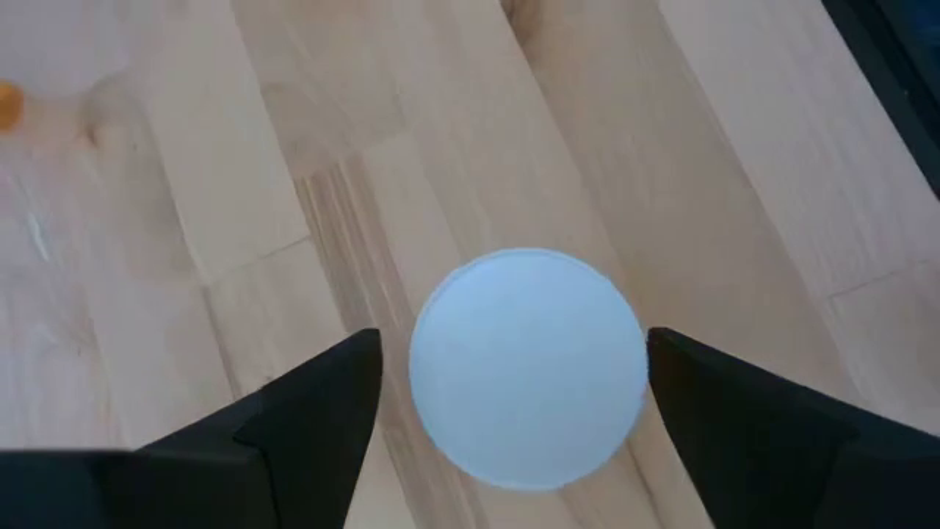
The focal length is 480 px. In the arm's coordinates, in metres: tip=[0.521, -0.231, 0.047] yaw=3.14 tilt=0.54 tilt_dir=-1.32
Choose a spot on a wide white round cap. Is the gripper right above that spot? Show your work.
Wide white round cap: pixel (528, 365)
Where the gripper would land: (517, 352)
Offset right in the picture ≈ 0.004 m
Offset up in the picture ≈ -0.003 m
Picture right, in the arm's axes = (cos(yaw), sin(yaw)) = (cos(3.14), sin(3.14)) = (-1.000, 0.002)
Picture up, in the arm's axes = (-sin(yaw), cos(yaw)) = (-0.002, -1.000)
Move = offset right × picture right + offset up × picture up = 0.004 × (-1.000, 0.002) + (-0.003) × (-0.002, -1.000) = (-0.004, 0.003) m
Goal = tip + move = (0.521, -0.231) + (-0.004, 0.003) = (0.517, -0.228) m
Distance to move = √((-0.004)² + 0.003²) = 0.005 m
Lined up (within 0.02 m)? 0.005 < 0.02, so yes
